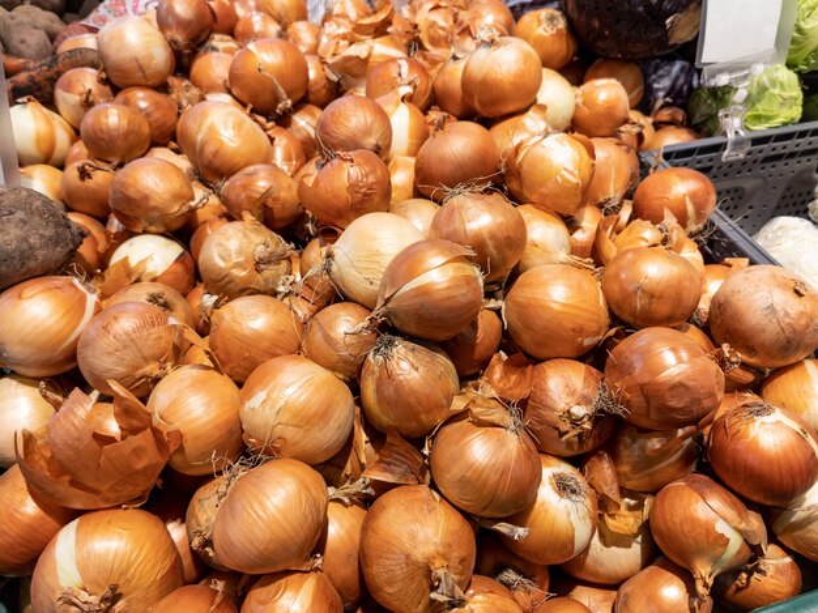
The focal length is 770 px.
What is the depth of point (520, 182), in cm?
64.8
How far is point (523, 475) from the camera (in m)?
0.482
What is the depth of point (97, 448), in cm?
48.4
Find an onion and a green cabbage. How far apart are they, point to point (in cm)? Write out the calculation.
Onion: at (704, 528), depth ≈ 49.8 cm
Green cabbage: at (774, 98), depth ≈ 89.8 cm
Offset across the image ≈ 45.4 cm
Depth offset = 89.8 - 49.8 = 40.0 cm
Distance = √(offset across the image² + depth offset²) = √(45.4² + 40.0²) = 60.5 cm
